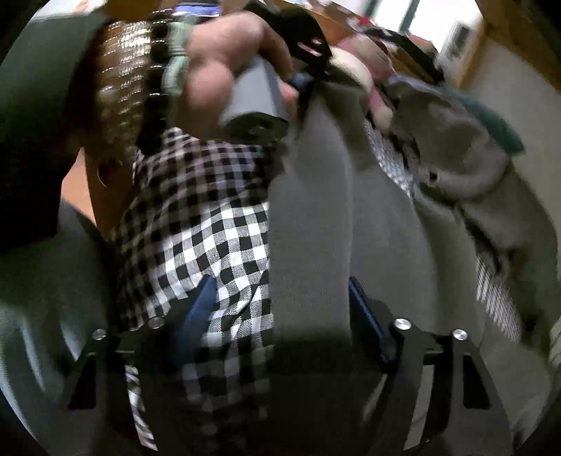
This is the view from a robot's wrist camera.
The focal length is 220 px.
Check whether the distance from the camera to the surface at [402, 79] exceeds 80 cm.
nope
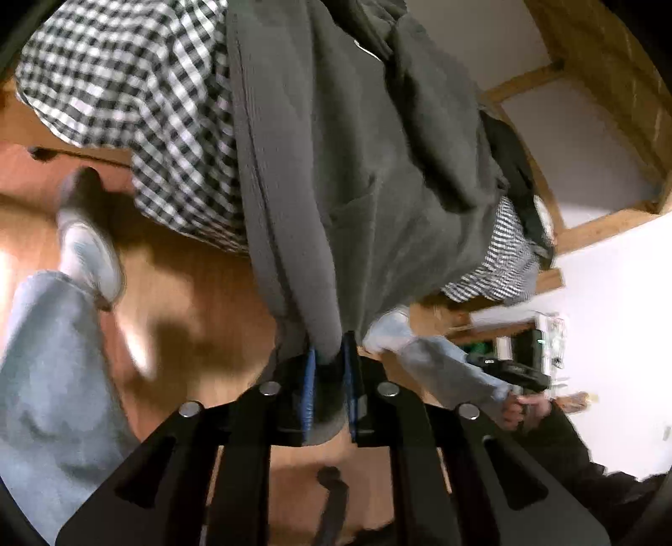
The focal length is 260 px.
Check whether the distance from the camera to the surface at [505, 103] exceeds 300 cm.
nope
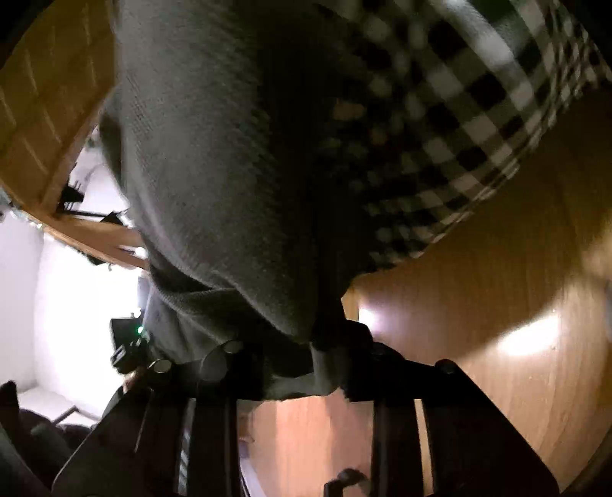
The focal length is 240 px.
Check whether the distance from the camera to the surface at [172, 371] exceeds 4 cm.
yep
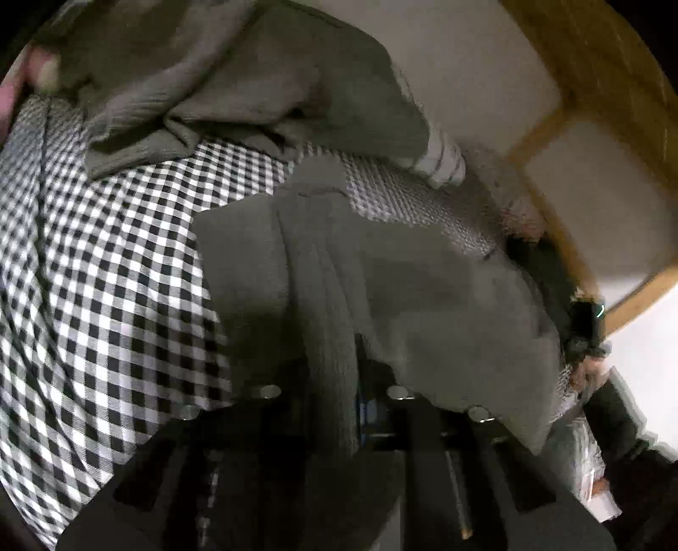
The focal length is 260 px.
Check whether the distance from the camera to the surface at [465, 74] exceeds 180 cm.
nope
